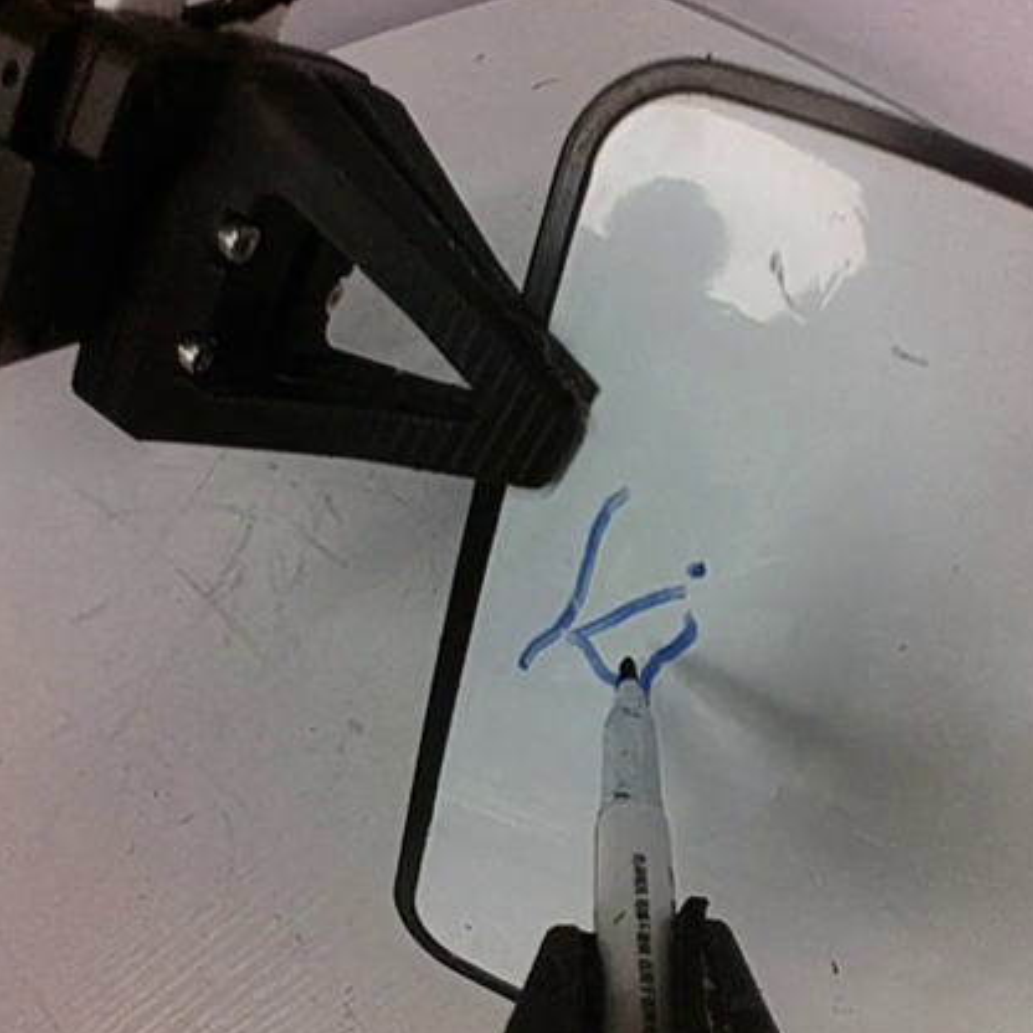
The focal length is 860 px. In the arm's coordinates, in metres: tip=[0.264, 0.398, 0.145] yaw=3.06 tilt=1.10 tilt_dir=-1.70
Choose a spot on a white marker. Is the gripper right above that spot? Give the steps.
White marker: pixel (627, 815)
Where the gripper would land: (650, 963)
Gap right in the picture ≈ -0.002 m
Gap up in the picture ≈ 0.018 m
Picture right, in the arm's axes = (cos(yaw), sin(yaw)) = (cos(3.06), sin(3.06)) = (-0.997, 0.082)
Picture up, in the arm's axes = (-sin(yaw), cos(yaw)) = (-0.082, -0.997)
Move = gap right × picture right + gap up × picture up = -0.002 × (-0.997, 0.082) + 0.018 × (-0.082, -0.997) = (0.001, -0.018) m
New position = tip + move = (0.264, 0.398) + (0.001, -0.018) = (0.265, 0.380) m
Distance to move = √(0.001² + (-0.018)²) = 0.018 m
Lined up (within 0.02 m)? 0.018 < 0.02, so yes
